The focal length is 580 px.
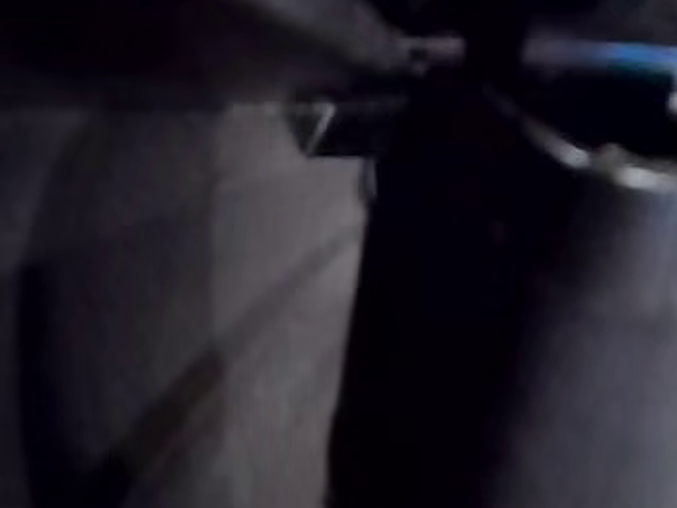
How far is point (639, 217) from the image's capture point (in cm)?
4.1

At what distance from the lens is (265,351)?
102 mm

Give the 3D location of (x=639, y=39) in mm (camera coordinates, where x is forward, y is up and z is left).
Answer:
(63, 22, -30)

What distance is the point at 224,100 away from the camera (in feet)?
0.200

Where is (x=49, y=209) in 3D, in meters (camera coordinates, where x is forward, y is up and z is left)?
(0.057, 0.005, 0.030)

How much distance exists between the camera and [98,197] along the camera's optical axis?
6.1 centimetres

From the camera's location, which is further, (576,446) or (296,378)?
(296,378)

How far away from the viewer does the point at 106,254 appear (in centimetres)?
6.5

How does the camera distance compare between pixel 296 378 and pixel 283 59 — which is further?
pixel 296 378

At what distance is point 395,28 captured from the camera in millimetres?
63

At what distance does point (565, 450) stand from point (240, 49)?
0.041 metres

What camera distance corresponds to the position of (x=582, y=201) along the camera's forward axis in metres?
0.041

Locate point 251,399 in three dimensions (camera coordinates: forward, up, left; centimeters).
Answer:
(10.2, -2.6, 1.5)

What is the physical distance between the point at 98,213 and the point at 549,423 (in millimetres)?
48

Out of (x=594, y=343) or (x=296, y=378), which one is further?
(x=296, y=378)

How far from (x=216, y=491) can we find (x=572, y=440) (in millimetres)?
66

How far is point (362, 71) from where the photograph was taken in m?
0.057

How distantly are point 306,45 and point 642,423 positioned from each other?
1.56 inches

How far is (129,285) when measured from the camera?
0.069m

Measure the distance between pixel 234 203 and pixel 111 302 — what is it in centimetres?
2.4
